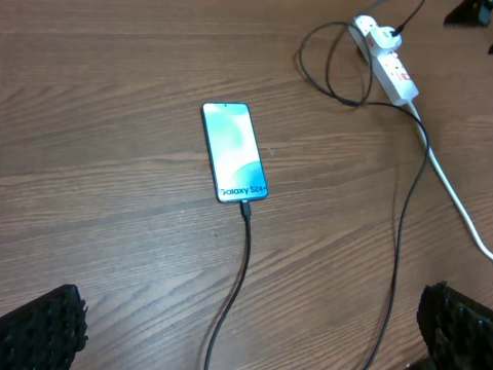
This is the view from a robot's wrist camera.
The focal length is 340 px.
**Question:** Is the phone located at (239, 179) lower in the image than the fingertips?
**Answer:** no

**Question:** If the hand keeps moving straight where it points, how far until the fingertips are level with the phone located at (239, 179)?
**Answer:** about 0.361 meters

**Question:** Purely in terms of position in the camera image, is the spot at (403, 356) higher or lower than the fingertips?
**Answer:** lower

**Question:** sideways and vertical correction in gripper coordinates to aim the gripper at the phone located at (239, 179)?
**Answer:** left: 0.009 meters and down: 0.129 meters

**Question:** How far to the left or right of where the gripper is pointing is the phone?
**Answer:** left: 0.009 meters

